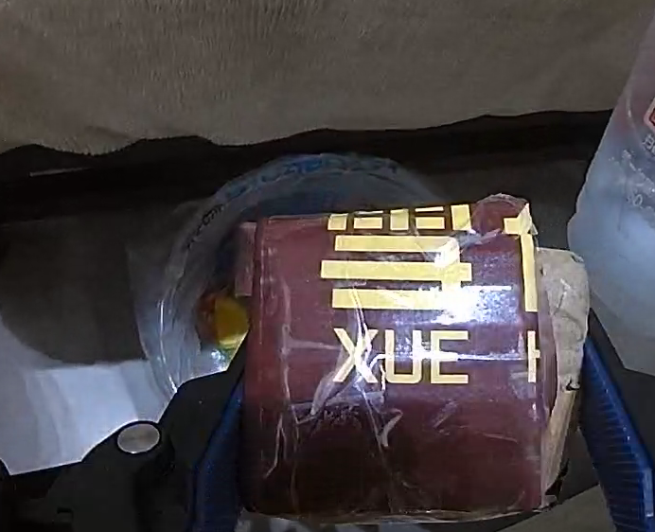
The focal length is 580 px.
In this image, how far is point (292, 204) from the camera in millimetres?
470

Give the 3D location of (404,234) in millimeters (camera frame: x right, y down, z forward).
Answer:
(12, -5, 94)

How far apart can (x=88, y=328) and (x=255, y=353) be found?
1.485 ft

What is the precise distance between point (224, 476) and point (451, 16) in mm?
140

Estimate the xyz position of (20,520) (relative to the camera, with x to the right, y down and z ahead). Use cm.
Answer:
(-4.5, 3.7, 7.0)

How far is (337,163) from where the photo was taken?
40.4cm

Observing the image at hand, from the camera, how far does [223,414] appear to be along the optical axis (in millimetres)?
91

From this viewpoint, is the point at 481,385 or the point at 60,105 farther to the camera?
the point at 60,105

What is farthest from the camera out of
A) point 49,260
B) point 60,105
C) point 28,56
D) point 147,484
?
point 49,260

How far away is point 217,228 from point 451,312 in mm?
359

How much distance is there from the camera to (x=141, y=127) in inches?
7.69

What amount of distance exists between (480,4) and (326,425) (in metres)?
0.129

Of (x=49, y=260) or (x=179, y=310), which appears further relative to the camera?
(x=49, y=260)

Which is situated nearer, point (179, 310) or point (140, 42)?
point (140, 42)

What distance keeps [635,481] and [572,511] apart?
41.2 centimetres

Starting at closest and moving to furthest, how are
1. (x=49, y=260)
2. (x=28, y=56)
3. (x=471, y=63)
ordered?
1. (x=28, y=56)
2. (x=471, y=63)
3. (x=49, y=260)

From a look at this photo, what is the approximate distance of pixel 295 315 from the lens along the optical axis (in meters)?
0.094

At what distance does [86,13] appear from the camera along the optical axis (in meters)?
0.128

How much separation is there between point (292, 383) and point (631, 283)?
0.265 ft

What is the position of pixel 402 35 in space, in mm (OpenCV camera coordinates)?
(22, -69, 166)

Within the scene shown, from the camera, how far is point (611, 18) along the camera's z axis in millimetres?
169

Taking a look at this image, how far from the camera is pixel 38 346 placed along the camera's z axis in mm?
492

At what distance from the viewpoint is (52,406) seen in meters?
0.490
